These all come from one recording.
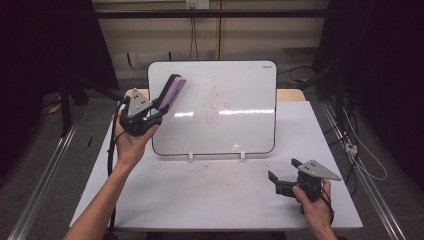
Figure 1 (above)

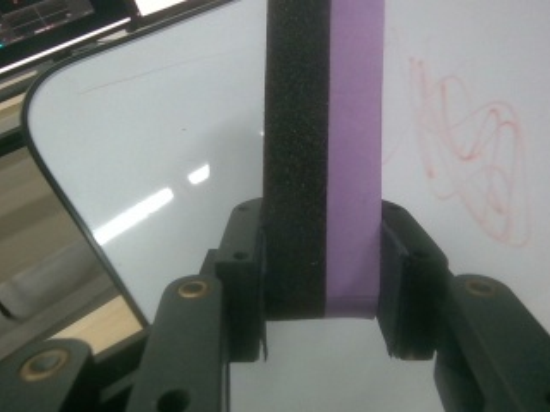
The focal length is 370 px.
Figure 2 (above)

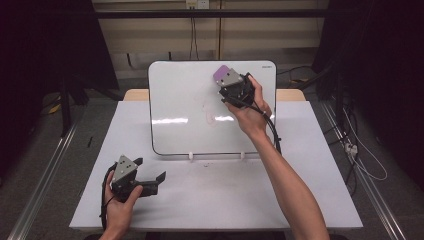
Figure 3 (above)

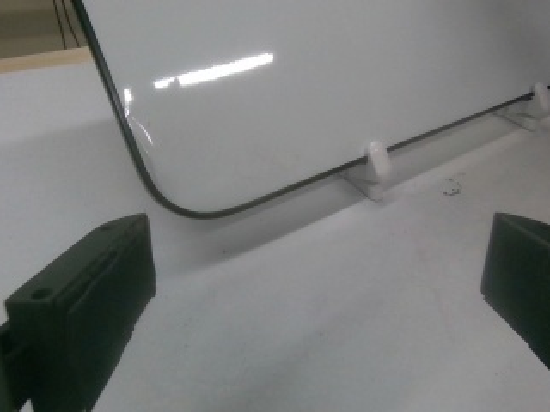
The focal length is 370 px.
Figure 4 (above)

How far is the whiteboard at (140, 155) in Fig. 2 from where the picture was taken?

6.9 inches

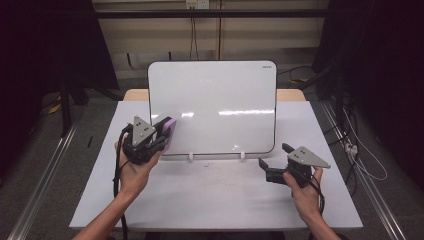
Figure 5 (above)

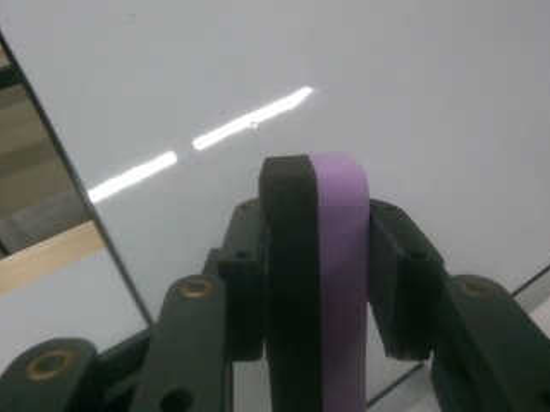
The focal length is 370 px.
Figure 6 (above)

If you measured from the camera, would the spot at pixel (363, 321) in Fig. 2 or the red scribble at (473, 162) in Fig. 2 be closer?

The spot at pixel (363, 321) in Fig. 2

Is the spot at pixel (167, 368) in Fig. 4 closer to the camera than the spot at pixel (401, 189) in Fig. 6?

Yep

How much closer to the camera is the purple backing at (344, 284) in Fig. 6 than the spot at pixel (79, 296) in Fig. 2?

61.1 inches

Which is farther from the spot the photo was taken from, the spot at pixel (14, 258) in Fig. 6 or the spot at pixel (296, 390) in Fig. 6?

The spot at pixel (14, 258) in Fig. 6

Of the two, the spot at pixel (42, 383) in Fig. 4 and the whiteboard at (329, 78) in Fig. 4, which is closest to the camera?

The spot at pixel (42, 383) in Fig. 4

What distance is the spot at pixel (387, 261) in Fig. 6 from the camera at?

3.2 inches

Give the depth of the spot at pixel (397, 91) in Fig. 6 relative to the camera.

8.9 inches

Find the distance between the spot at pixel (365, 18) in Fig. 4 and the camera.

8.4 inches

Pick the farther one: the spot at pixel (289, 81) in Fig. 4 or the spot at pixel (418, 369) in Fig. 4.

The spot at pixel (289, 81) in Fig. 4

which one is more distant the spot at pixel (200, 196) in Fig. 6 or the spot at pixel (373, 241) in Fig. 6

The spot at pixel (200, 196) in Fig. 6

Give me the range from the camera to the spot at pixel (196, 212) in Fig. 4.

6.9 inches

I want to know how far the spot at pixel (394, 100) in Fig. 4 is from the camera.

8.8 inches

